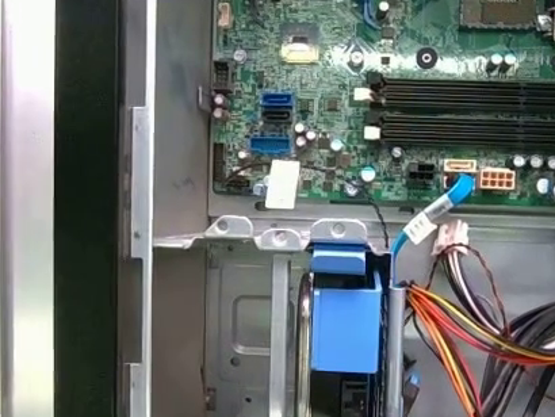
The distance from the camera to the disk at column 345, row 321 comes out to 6.5 inches.
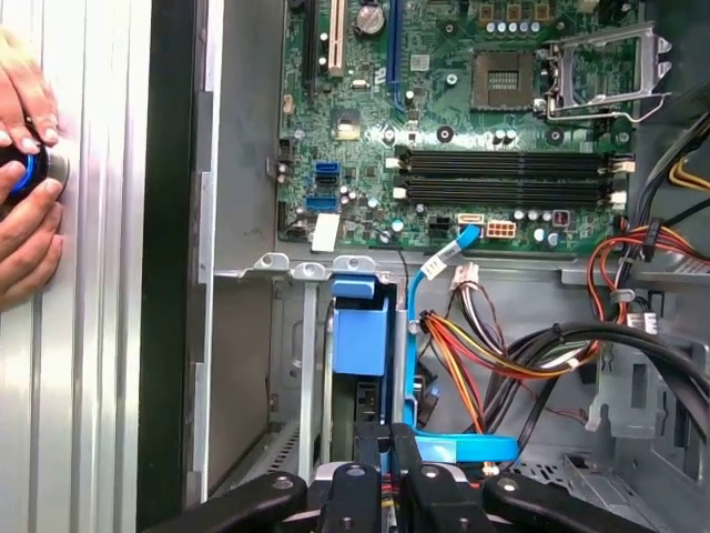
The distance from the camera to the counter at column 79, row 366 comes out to 14.5 inches.
